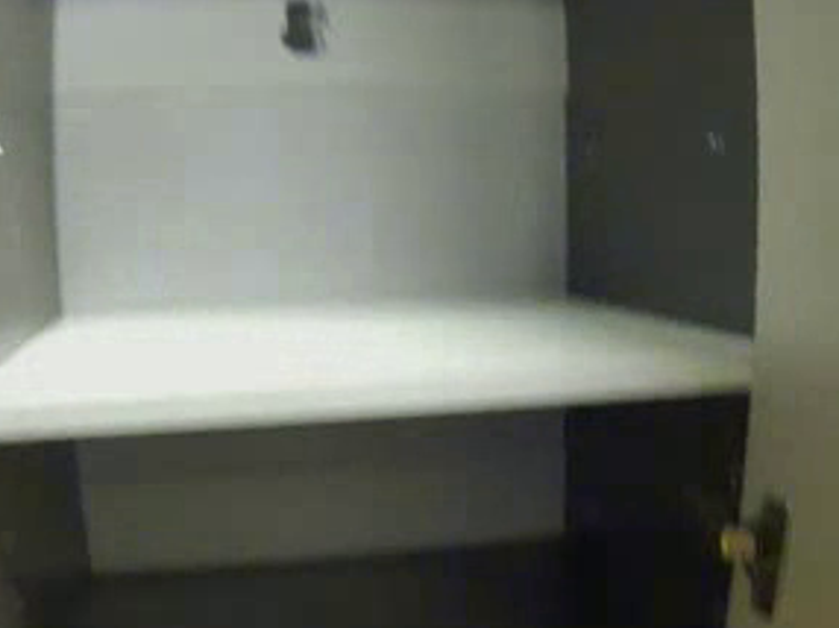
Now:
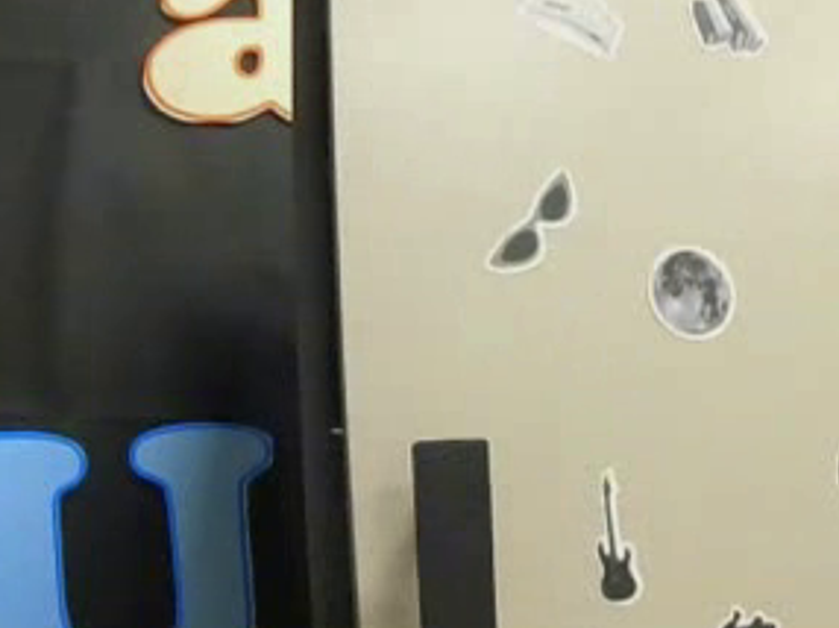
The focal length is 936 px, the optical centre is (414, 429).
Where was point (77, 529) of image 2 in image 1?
out of view
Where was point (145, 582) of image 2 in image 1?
out of view
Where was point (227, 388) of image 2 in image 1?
out of view
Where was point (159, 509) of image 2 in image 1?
out of view
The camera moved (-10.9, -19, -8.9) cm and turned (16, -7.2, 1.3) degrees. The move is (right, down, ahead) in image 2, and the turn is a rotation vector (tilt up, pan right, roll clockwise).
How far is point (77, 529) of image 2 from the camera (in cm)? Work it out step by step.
In image 1: out of view, so can't triangulate
Depth ≈ 81.9 cm
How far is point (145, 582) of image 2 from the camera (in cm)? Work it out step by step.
In image 1: out of view, so can't triangulate
Depth ≈ 82.9 cm
